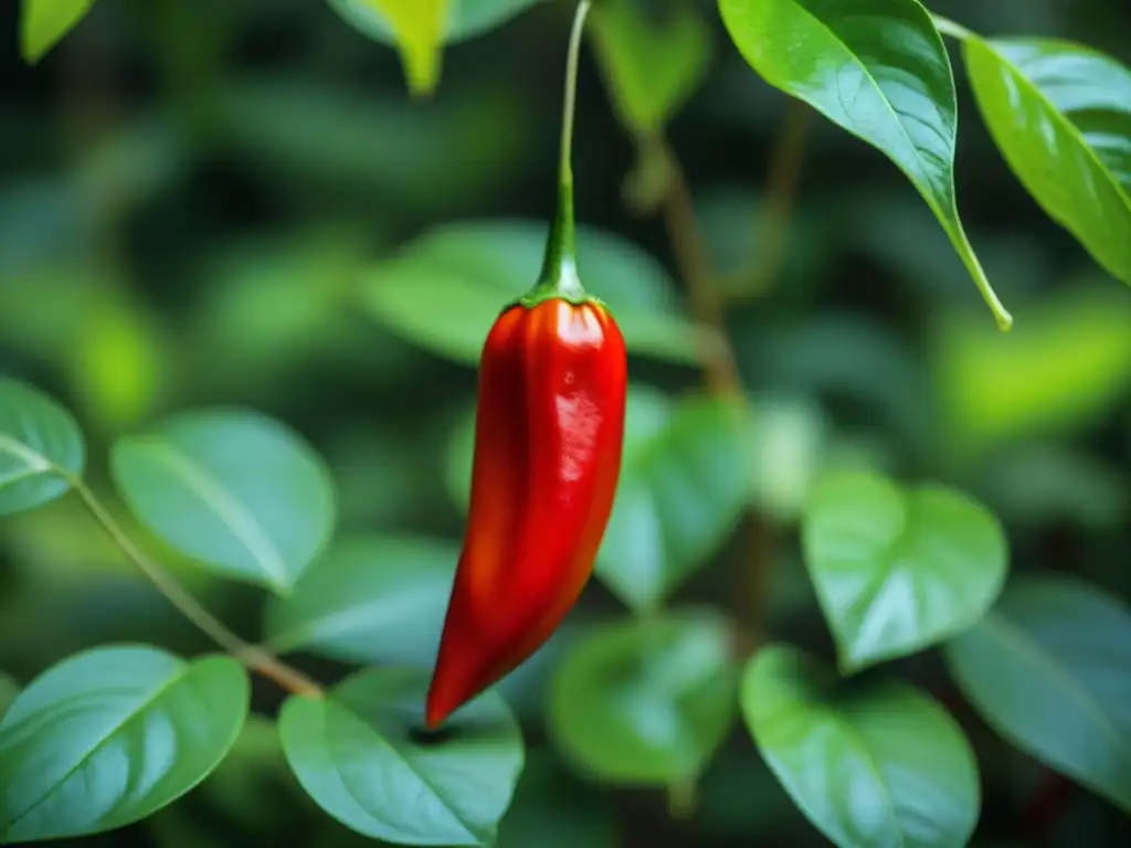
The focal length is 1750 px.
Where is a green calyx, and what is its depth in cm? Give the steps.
Pixel: (560, 261)
Endpoints: (555, 298), (569, 181)
Size in pixels = √((569 − 555)² + (298 − 181)²) = 118 px
True size ≈ 2.3 cm
Depth = focal length × true size ÷ size in pixels = 1750 × 2.3 ÷ 118 = 34.1 cm
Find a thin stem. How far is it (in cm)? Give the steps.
Pixel: (698, 277)
Endpoints: (659, 137), (729, 394)
Size in pixels = √((729 − 659)² + (394 − 137)²) = 266 px
True size ≈ 7.4 cm
Depth = focal length × true size ÷ size in pixels = 1750 × 7.4 ÷ 266 = 48.7 cm
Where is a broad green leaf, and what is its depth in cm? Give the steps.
Pixel: (503, 273)
Endpoints: (367, 277), (674, 297)
Size in pixels = √((674 − 367)² + (297 − 277)²) = 308 px
True size ≈ 8.1 cm
Depth = focal length × true size ÷ size in pixels = 1750 × 8.1 ÷ 308 = 46.0 cm
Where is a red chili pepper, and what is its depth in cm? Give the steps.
Pixel: (534, 488)
Endpoints: (439, 722), (574, 278)
Size in pixels = √((574 − 439)² + (722 − 278)²) = 464 px
True size ≈ 8.8 cm
Depth = focal length × true size ÷ size in pixels = 1750 × 8.8 ÷ 464 = 33.2 cm
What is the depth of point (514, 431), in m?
0.334
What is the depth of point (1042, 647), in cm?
39.9
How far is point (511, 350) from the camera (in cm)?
33.3
